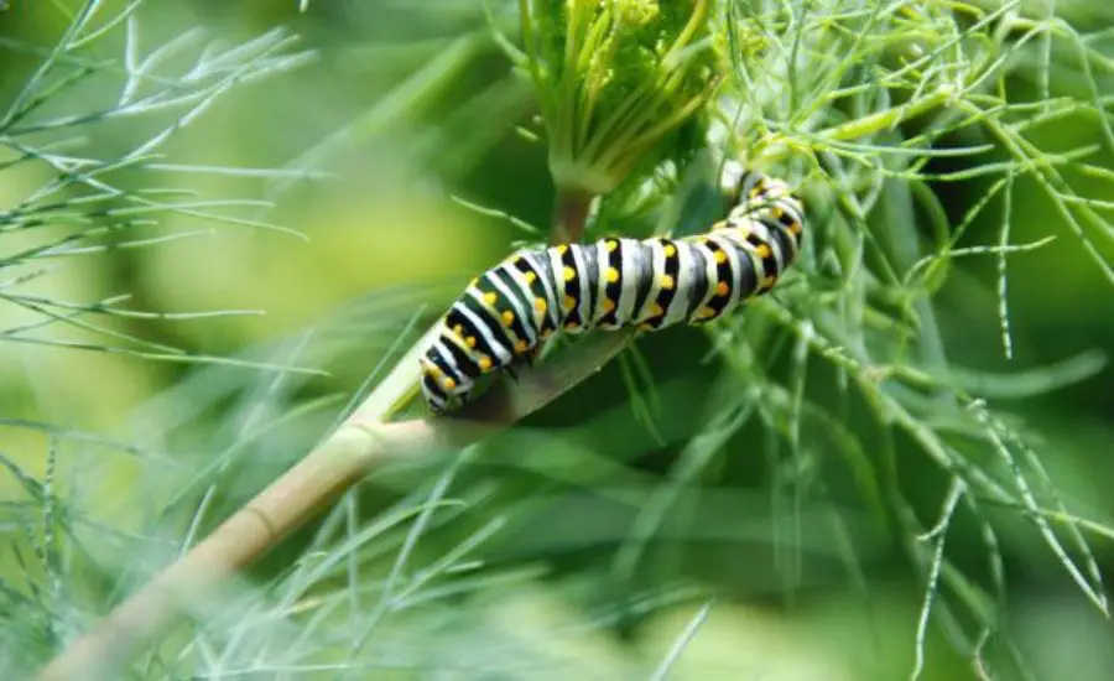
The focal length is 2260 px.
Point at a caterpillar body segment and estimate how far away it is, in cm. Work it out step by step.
Pixel: (613, 287)
Edges: (420, 362), (802, 221)
Span in pixels = √((802 − 420)² + (362 − 221)²) = 407 px
Physical span ≈ 3.8 cm
Distance = focal length × physical span / span in pixels = 2260 × 3.8 / 407 = 21.1 cm
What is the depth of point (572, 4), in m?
0.203
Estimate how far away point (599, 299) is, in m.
0.208
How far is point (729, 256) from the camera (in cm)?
21.5
